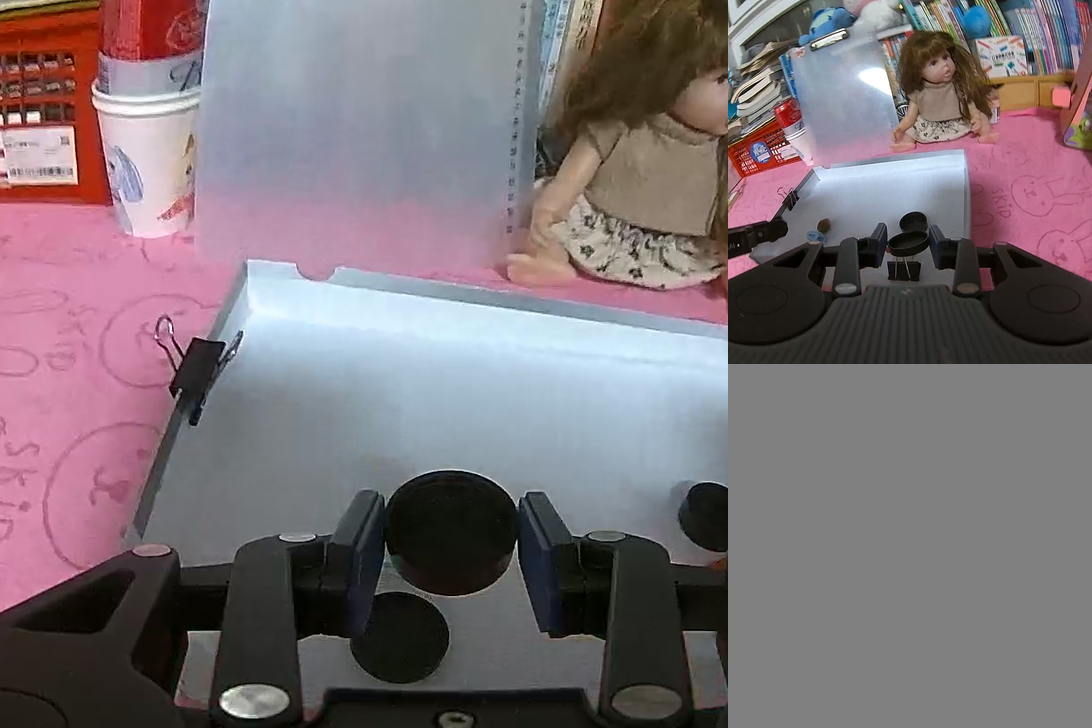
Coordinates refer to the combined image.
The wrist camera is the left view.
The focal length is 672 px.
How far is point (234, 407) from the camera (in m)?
0.286
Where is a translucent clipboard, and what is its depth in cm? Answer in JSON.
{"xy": [369, 40], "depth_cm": 39.8}
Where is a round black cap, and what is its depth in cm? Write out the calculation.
Location: (452, 532)
Opposite edges: (451, 469), (451, 595)
Size in the image = 595 - 469 = 126 px
Real size ~ 3.1 cm
Depth = focal length * real size / size in the image = 672 * 3.1 / 126 = 16.5 cm
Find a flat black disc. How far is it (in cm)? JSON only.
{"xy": [401, 636], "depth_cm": 21.1}
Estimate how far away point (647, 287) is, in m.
0.456
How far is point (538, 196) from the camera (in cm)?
44.7
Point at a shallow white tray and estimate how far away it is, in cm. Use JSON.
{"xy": [476, 353], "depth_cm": 35.3}
